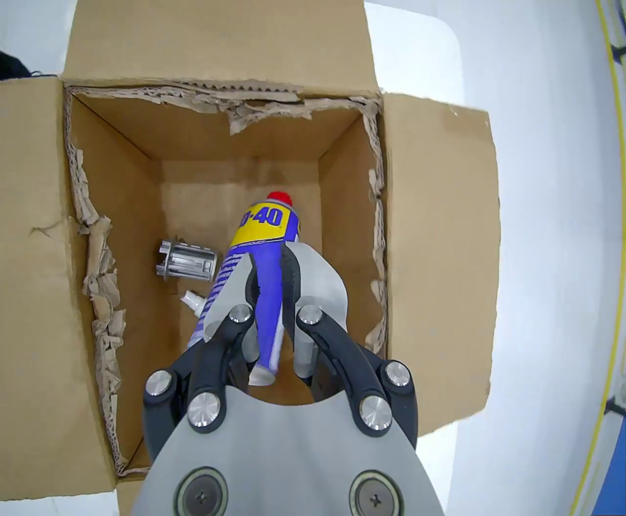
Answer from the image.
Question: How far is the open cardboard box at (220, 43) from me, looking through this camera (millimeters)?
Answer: It's about 163 mm away.

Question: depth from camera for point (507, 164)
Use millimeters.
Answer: Depth: 1177 mm.

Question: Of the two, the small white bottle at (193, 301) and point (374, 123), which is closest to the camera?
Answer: Point (374, 123) is closest.

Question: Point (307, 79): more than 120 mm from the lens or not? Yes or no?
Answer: Yes.

